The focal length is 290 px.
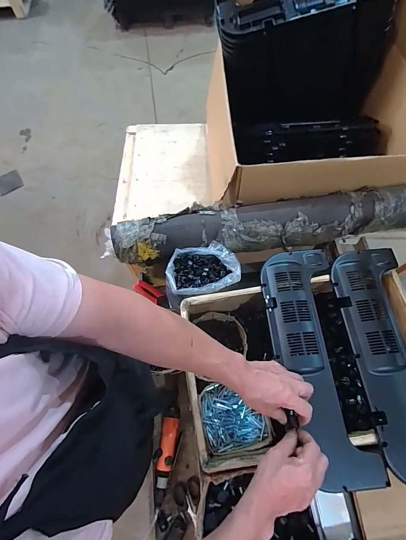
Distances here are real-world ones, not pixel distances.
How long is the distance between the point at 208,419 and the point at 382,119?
3.510ft

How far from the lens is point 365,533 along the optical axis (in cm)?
55.1

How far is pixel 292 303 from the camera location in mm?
638

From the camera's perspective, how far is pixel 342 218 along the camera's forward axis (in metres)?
0.753

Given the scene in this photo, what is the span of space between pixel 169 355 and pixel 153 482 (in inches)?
18.23

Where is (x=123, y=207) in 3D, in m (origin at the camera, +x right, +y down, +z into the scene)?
(-0.292, -0.231, 1.053)

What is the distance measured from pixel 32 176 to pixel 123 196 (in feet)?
4.388

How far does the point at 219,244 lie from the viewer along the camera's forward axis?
0.741 metres

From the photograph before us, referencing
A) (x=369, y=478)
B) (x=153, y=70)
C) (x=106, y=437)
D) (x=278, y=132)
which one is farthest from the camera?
(x=153, y=70)

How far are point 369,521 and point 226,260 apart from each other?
59.7cm

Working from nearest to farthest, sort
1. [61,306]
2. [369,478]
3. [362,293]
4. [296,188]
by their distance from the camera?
[61,306] → [369,478] → [362,293] → [296,188]

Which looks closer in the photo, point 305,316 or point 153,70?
point 305,316

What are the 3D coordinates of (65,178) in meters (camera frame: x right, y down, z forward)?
(-0.953, -0.636, 1.999)

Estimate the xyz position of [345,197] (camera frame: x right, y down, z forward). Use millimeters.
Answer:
(386, -197, 776)

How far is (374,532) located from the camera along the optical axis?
54.4 centimetres

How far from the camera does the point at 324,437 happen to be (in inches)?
21.88

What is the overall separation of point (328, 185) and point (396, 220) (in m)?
0.221

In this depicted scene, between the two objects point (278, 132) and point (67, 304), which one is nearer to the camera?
point (67, 304)

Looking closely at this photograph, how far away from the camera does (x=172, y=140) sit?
113.4 cm

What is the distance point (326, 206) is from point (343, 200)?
0.054 metres

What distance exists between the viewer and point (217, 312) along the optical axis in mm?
754

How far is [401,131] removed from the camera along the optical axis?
91.5cm

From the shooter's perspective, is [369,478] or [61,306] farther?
[369,478]
